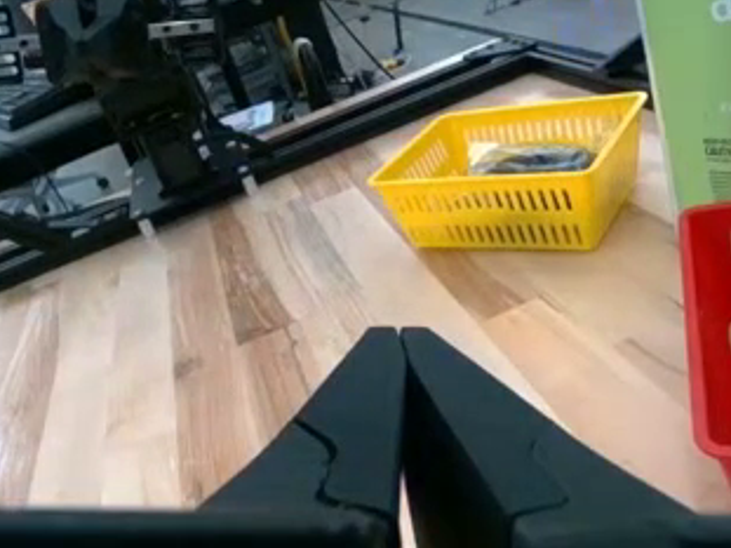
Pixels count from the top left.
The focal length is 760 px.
### depth check: the spot at (x=153, y=215) vs the spot at (x=555, y=222), which is farther
spot at (x=153, y=215)

### From the camera, how far is the spot at (x=579, y=464)? Give it in centimeters. Digits only.
6.8

### At what distance from the camera does the spot at (x=57, y=17) appear? Give it in centimeters. Digits only.
50.1

### Is the spot at (x=407, y=353) farther from the camera than the spot at (x=614, y=189)? Reply YES or NO.
NO

